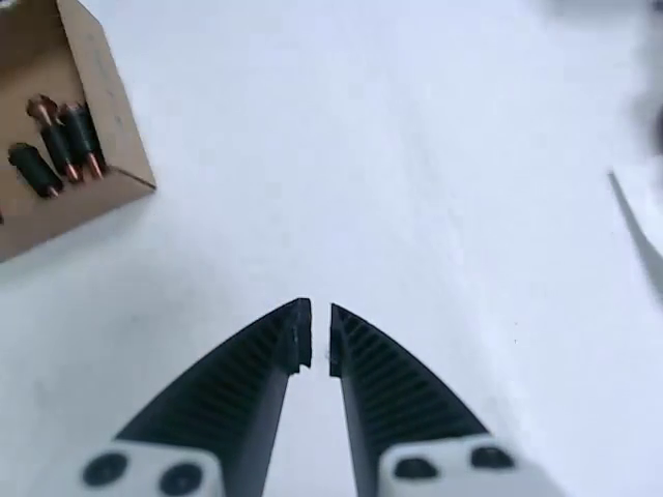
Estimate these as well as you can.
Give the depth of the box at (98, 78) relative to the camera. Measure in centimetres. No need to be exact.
32 centimetres
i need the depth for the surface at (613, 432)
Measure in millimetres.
265 millimetres
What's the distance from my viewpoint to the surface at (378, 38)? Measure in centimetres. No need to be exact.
32 centimetres
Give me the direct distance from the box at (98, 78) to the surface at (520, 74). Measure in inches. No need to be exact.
11 inches
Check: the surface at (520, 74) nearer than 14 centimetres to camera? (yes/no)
No
